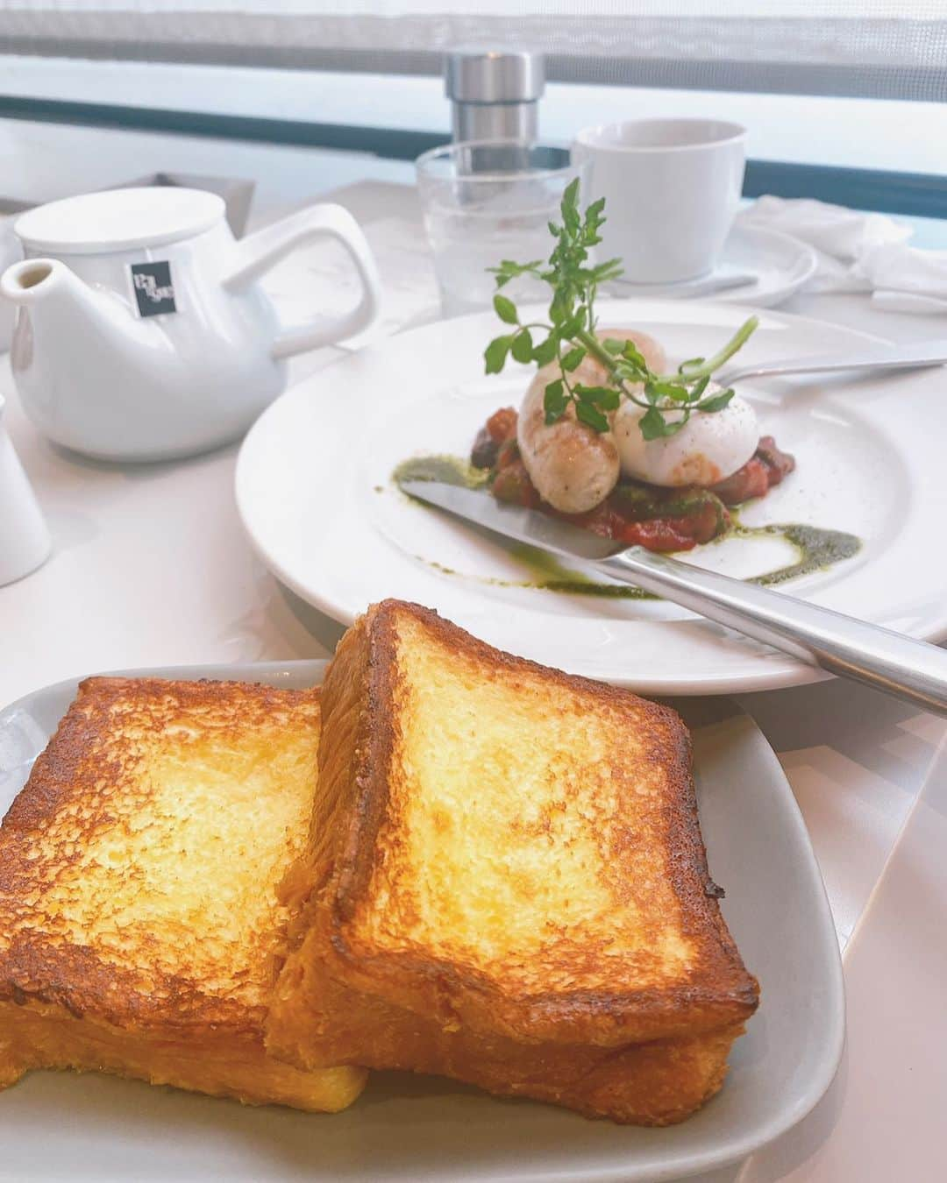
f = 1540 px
how long is the teapot lid
1. 133 millimetres
2. 77 millimetres
-> 2. 77 millimetres
ok so the teapot lid and the cup saucer, which one is further away from the camera in this shot
1. the teapot lid
2. the cup saucer
-> 2. the cup saucer
How wide does the clear drinking glass measure?
1. 69 millimetres
2. 230 millimetres
3. 103 millimetres
4. 154 millimetres
-> 1. 69 millimetres
In the actual world, the clear drinking glass at pixel (493, 213) is how far from the cup saucer at pixel (746, 262)?
1. 177 millimetres
2. 126 millimetres
-> 2. 126 millimetres
Quick check: width of the white coffee cup?
1. 73 millimetres
2. 38 millimetres
-> 1. 73 millimetres
What distance separates the white coffee cup from the camera?
1. 314 millimetres
2. 1452 millimetres
3. 146 millimetres
4. 675 millimetres
-> 4. 675 millimetres
